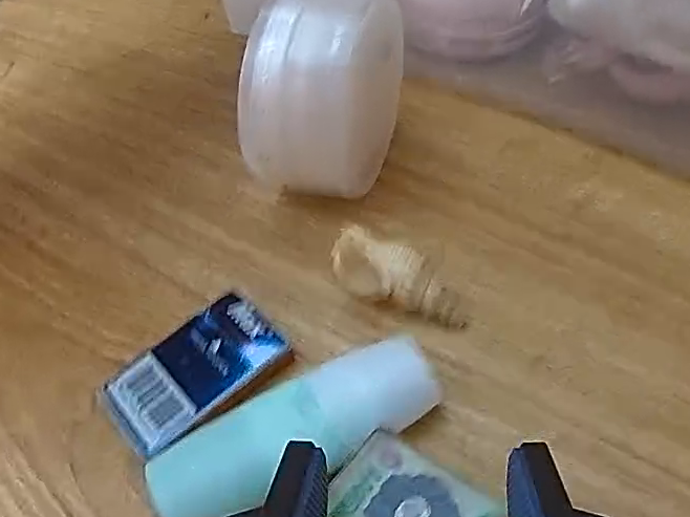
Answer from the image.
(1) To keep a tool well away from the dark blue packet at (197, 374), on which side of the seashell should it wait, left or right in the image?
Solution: right
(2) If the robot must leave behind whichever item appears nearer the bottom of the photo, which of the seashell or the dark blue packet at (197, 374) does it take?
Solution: the seashell
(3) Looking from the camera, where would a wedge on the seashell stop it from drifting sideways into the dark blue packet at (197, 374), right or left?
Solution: left
